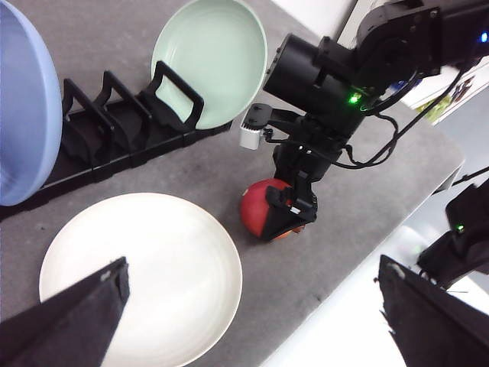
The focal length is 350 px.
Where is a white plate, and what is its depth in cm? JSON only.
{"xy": [186, 278], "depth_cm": 40.1}
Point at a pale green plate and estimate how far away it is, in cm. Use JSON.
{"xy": [212, 42], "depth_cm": 56.5}
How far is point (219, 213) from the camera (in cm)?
48.2
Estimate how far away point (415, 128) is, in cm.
83.9
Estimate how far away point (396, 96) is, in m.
0.341
